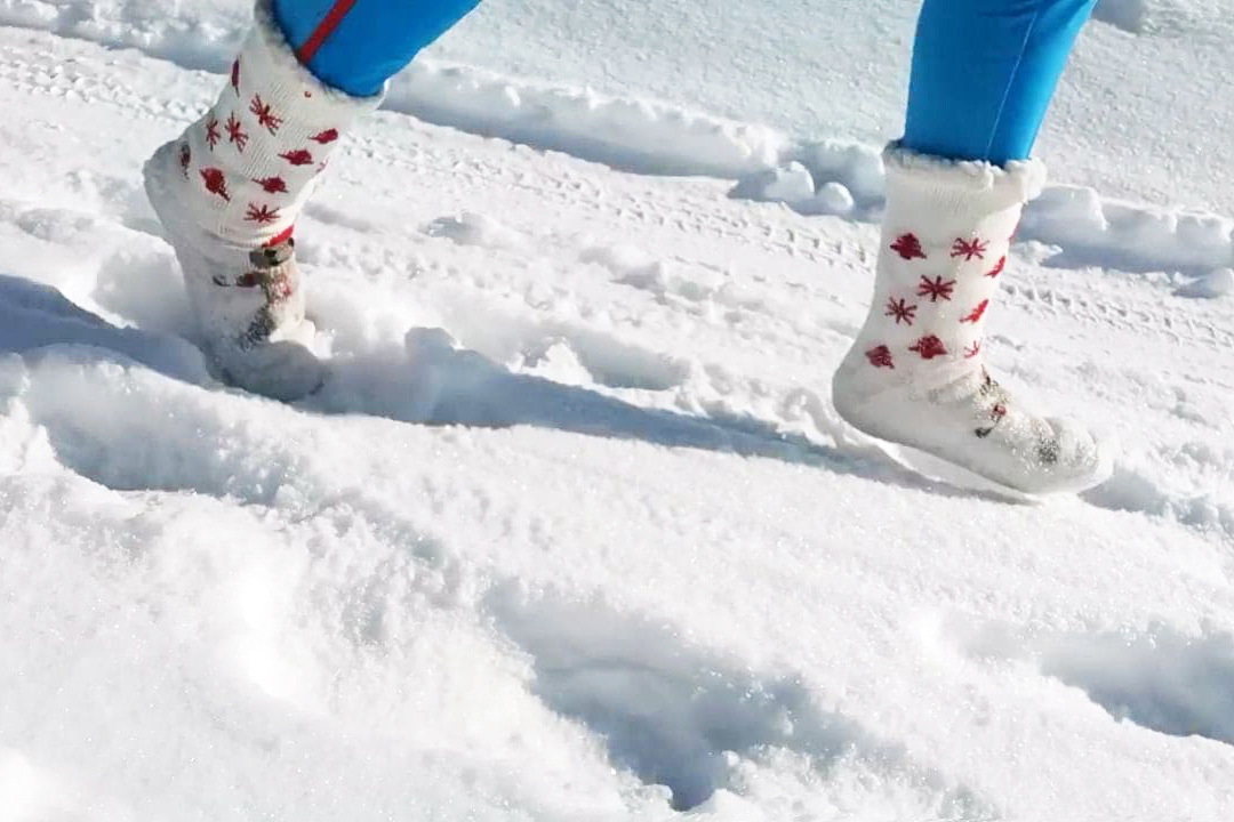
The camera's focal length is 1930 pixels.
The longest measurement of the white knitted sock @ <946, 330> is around 32 centimeters.
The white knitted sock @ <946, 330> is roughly 14 centimeters across.
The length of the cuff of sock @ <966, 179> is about 15 centimeters.
